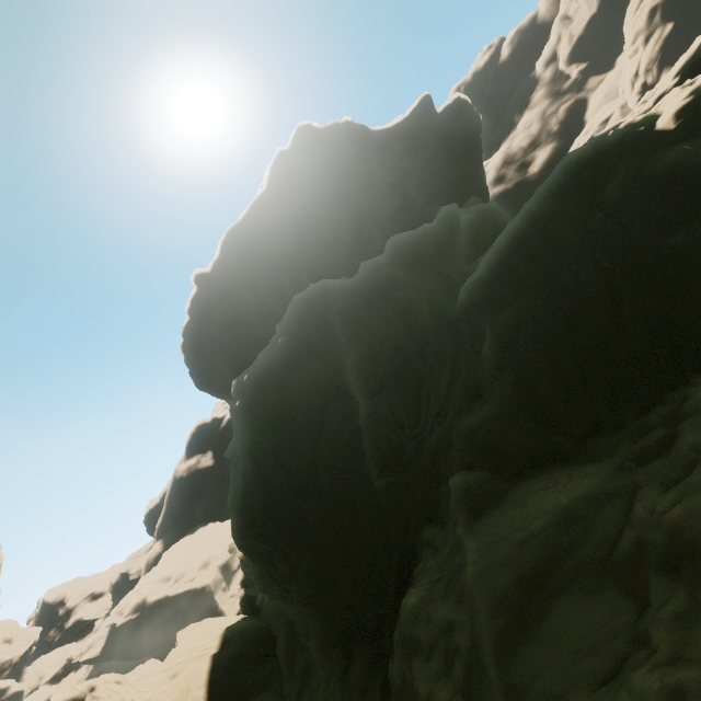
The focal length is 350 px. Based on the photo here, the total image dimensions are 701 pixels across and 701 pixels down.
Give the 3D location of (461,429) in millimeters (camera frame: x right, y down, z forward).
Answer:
(5362, 3830, 16906)

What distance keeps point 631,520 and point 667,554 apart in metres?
1.32

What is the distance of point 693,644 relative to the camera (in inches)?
274

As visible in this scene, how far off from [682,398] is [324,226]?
3149 cm

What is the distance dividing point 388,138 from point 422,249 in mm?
26138

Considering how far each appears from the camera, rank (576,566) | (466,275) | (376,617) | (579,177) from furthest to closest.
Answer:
1. (466,275)
2. (376,617)
3. (579,177)
4. (576,566)

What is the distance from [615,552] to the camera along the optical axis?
9.36 metres

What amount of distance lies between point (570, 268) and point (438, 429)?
949cm

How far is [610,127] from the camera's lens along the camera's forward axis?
16062 millimetres

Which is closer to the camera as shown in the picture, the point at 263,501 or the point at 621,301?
the point at 621,301

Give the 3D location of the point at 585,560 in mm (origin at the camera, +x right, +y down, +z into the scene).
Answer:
(6530, 5830, 9742)

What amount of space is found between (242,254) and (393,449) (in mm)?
29311

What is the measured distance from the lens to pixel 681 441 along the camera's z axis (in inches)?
405

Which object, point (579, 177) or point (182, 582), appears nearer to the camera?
point (579, 177)

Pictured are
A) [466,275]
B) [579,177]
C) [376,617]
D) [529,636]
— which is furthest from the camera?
[466,275]

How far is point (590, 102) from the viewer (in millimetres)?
63344

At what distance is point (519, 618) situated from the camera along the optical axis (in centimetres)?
934

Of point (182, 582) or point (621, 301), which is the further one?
point (182, 582)

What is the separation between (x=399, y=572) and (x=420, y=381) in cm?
1112

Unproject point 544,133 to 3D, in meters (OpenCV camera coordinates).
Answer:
(39.21, -43.85, 70.69)

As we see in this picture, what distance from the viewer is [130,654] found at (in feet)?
217

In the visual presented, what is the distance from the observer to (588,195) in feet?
50.0

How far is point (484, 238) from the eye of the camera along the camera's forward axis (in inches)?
1086
